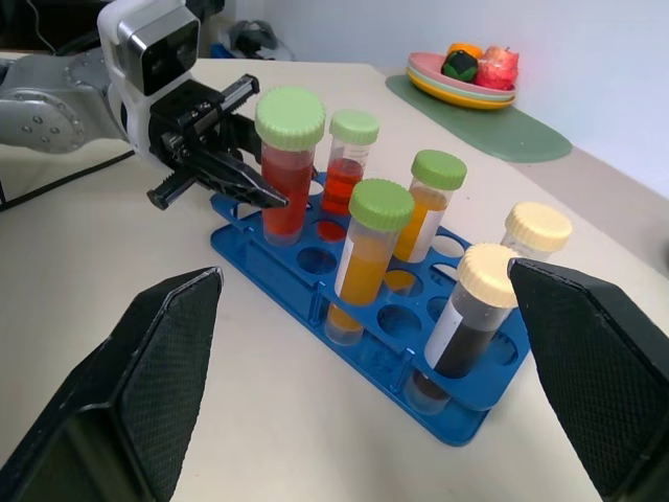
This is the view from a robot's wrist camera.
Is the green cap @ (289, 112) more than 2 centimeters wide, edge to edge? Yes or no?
yes
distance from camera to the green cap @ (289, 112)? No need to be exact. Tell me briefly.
The estimated depth of the green cap @ (289, 112) from the camera is 22 centimeters.
